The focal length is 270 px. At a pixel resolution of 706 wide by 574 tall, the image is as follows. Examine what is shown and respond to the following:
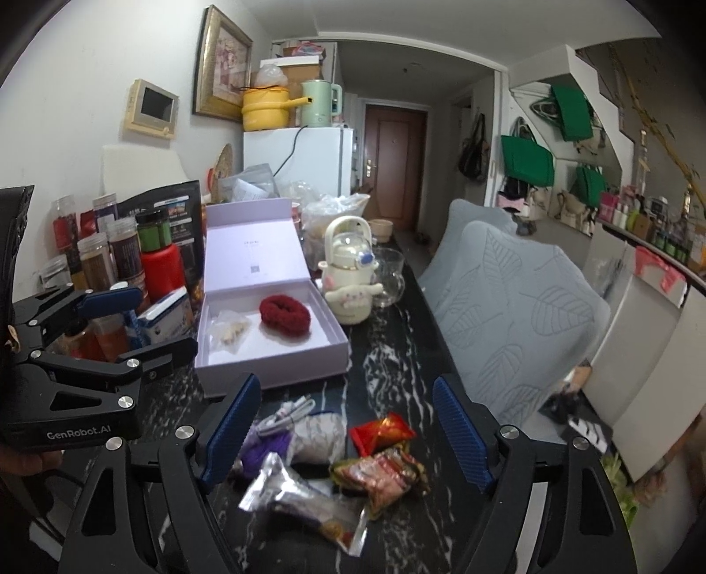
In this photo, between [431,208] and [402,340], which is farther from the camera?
[431,208]

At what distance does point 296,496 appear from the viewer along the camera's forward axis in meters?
0.186

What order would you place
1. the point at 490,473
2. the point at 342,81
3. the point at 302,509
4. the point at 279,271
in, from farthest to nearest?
the point at 342,81 → the point at 279,271 → the point at 302,509 → the point at 490,473

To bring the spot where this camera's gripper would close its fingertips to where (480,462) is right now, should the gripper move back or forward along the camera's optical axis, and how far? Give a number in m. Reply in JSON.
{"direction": "back", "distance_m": 0.063}

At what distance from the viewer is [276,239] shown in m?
0.615

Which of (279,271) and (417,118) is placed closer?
(279,271)

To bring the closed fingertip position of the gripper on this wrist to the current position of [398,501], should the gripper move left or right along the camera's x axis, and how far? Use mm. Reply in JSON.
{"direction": "right", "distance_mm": 53}

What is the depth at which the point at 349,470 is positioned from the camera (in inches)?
9.06

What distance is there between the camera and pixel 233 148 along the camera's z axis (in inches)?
43.25

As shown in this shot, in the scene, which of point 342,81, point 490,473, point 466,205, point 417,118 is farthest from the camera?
point 417,118

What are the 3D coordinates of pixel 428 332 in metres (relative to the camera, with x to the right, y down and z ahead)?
(0.159, 0.060, 0.514)

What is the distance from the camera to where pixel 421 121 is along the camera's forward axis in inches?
128.69

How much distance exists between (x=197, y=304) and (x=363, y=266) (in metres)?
0.382

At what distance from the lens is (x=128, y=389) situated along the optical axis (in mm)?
86

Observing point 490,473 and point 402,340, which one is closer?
point 490,473

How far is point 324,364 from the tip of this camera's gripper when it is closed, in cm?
26.5

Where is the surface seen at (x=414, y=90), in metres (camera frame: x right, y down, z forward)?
(0.791, -2.492, 2.427)

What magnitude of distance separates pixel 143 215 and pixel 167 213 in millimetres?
55

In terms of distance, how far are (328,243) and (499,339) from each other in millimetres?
354

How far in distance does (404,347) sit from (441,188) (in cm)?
325.7

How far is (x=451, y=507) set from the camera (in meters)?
0.217

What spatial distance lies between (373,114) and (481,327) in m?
3.933

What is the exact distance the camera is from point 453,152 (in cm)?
268.4

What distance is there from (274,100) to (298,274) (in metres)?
0.921

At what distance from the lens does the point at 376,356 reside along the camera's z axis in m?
0.445

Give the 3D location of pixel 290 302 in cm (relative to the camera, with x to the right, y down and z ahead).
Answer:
(-10.3, 0.2, 48.5)

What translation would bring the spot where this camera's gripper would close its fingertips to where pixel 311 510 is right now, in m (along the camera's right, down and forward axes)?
(-0.031, 0.141, 0.050)
